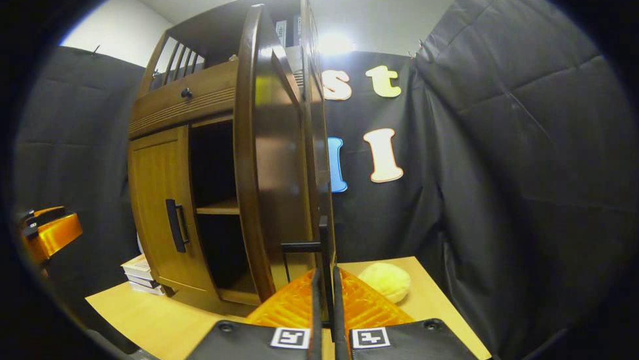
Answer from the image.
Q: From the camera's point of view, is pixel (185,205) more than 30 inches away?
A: no
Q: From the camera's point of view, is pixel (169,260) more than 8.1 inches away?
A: yes
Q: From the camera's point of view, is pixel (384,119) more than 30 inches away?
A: yes
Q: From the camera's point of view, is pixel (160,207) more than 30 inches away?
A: no
